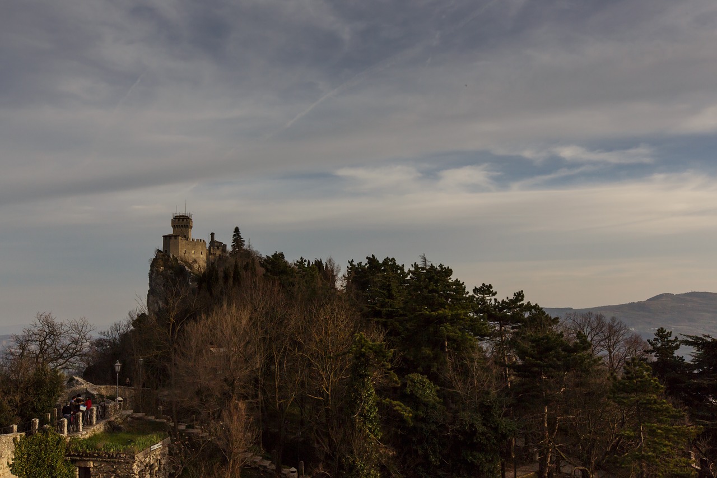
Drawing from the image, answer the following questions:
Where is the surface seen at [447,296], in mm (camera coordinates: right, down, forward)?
(6306, 4098, 36688)

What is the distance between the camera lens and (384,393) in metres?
34.2

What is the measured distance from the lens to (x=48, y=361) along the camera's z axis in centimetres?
3522

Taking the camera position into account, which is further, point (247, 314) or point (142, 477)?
point (247, 314)

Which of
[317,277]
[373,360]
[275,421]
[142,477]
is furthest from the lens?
[317,277]

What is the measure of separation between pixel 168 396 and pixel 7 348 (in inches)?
545

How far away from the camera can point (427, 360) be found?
114ft

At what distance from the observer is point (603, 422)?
30203 millimetres

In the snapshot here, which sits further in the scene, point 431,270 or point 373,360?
point 431,270

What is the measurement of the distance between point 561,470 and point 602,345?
23.7 m

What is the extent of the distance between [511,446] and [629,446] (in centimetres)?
717

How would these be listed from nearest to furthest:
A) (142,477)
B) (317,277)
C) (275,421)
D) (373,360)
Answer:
1. (142,477)
2. (373,360)
3. (275,421)
4. (317,277)

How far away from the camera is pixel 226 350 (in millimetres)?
31891

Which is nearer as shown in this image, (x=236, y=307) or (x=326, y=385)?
(x=326, y=385)

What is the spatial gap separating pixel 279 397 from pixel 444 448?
433 inches

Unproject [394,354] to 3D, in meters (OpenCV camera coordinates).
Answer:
(2.54, 8.15, 36.31)

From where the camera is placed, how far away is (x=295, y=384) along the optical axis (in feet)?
105

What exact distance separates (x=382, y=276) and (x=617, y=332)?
34814 mm

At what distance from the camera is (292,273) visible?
168 ft

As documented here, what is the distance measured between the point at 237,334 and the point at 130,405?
9.67m

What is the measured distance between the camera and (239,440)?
2608 cm

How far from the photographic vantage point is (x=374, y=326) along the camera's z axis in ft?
119

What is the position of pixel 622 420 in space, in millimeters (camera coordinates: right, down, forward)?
(14555, 9971, 28469)
